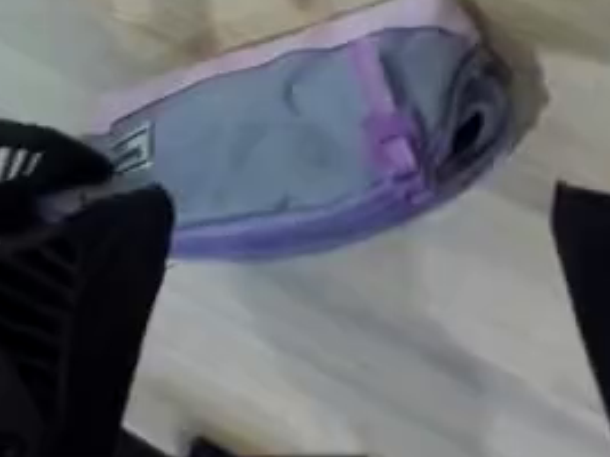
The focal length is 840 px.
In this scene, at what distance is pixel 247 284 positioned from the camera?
470 mm

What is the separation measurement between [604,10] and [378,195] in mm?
112

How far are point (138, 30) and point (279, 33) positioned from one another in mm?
83

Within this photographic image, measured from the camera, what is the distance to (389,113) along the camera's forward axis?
0.280 metres

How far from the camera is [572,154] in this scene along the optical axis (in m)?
0.332

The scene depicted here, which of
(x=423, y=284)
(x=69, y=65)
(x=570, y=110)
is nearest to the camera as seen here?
(x=570, y=110)

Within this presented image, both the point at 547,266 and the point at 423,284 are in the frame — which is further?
the point at 423,284

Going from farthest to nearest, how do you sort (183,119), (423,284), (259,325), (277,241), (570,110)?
(259,325)
(423,284)
(183,119)
(570,110)
(277,241)

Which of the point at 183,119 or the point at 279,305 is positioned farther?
the point at 279,305

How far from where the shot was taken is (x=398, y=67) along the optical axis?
0.291m

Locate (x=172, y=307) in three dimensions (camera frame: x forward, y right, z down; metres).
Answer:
(0.514, -0.079, 0.046)

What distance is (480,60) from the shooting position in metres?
0.303

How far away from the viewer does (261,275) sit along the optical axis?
461 millimetres

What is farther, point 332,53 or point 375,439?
point 375,439

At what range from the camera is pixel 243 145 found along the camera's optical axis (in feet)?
1.036

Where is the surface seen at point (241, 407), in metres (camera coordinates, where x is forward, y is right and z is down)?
(0.533, -0.039, 0.110)

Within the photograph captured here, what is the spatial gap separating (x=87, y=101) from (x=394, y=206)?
0.794 feet

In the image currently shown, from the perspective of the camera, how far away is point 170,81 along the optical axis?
0.388m

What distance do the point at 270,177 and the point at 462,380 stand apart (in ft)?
0.603

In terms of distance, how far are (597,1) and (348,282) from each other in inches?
7.68

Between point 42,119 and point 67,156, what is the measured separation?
0.126 metres

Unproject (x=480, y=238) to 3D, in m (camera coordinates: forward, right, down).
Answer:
(0.376, 0.080, 0.004)

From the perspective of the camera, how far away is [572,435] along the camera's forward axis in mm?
409
